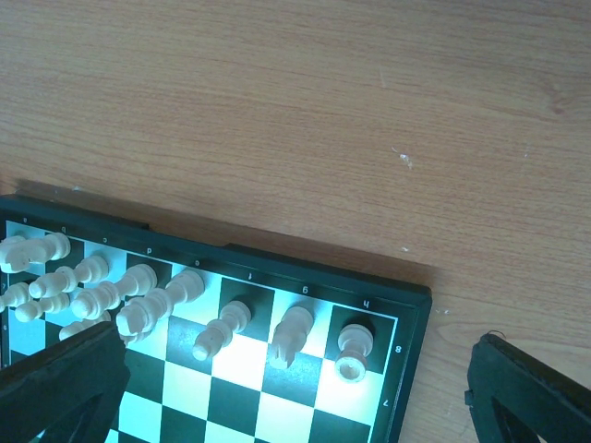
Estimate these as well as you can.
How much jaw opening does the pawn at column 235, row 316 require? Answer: Approximately 1.4 centimetres
